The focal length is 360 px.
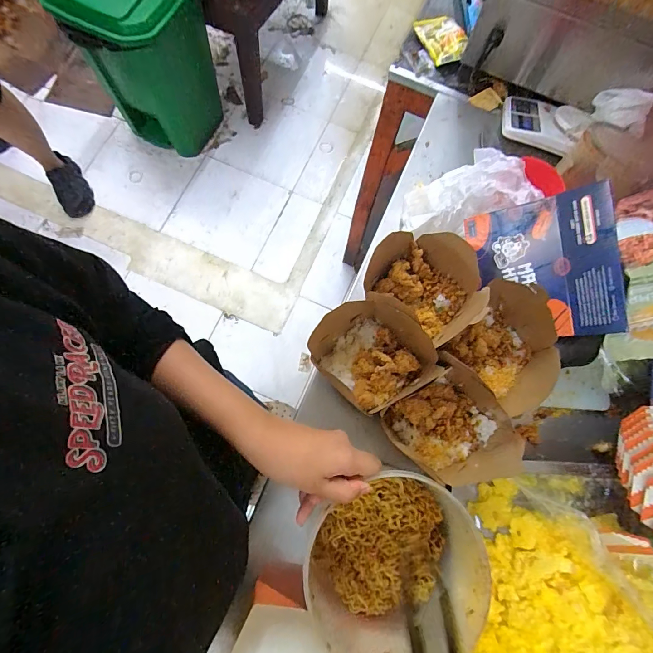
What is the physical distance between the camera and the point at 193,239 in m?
1.468

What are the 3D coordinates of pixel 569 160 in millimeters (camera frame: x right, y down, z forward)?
(353, -240, 519)

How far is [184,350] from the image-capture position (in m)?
0.336

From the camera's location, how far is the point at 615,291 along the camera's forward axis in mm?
418

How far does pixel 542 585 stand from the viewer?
16.34 inches

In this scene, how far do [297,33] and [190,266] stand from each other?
1391 millimetres

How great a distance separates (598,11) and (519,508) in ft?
2.387

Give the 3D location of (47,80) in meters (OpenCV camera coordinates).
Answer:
(-1.248, -1.100, 1.601)

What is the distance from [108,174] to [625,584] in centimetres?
197.4

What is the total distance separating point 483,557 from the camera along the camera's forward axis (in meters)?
0.333

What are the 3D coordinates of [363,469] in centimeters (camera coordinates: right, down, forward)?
(3.4, 13.1, 32.8)

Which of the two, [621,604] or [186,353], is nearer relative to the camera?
[186,353]

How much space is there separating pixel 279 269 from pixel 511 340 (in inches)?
44.75

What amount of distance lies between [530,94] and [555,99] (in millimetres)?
45

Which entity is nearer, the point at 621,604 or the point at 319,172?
the point at 621,604

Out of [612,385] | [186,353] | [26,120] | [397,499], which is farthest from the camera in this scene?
[26,120]

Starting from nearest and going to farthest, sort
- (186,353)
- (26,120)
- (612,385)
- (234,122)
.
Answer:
(186,353) < (612,385) < (26,120) < (234,122)

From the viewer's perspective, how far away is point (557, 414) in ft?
1.617

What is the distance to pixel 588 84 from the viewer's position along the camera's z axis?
608mm

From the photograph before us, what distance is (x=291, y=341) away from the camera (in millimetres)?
1400

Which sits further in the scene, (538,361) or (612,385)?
(612,385)

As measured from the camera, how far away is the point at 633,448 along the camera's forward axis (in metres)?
0.392

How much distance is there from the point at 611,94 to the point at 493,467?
61.3 centimetres
